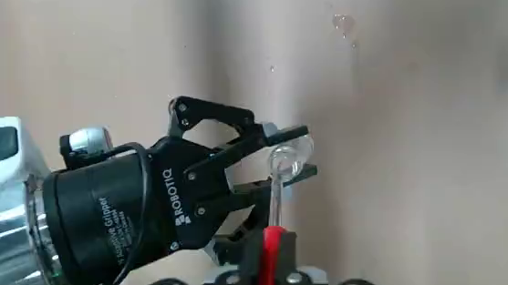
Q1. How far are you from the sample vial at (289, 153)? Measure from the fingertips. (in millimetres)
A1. 92 millimetres, roughly.

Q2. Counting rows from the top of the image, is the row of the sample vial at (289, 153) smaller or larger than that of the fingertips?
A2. The row number is smaller for the sample vial at (289, 153).

